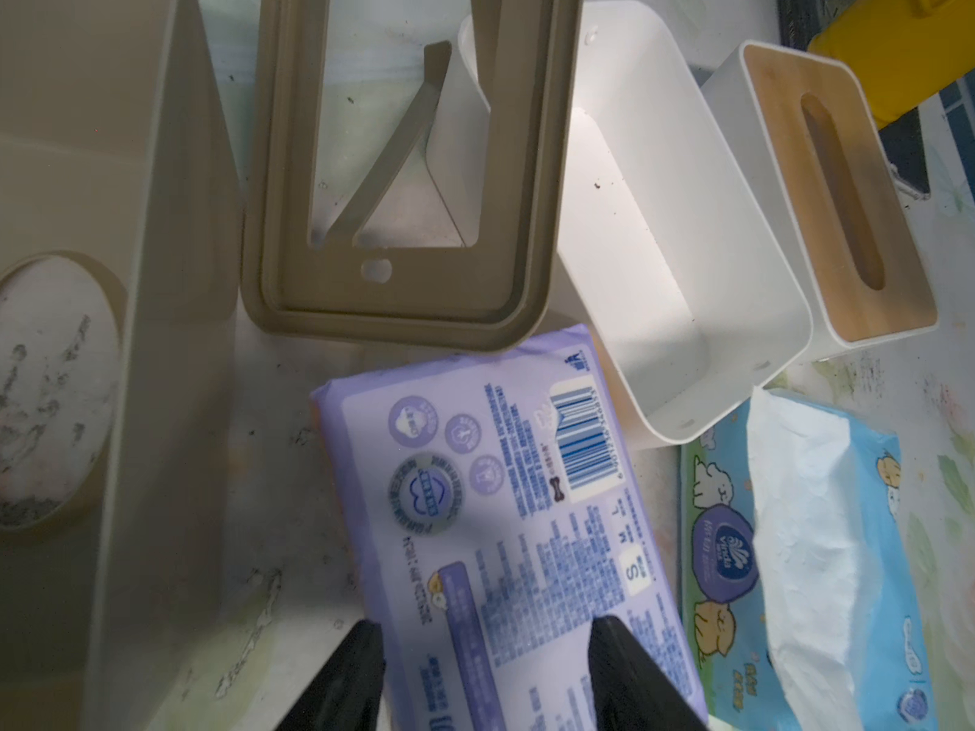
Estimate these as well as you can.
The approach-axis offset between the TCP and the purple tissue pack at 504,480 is 0.030 metres.
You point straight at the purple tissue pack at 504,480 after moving 0.005 metres right and 0.015 metres up.
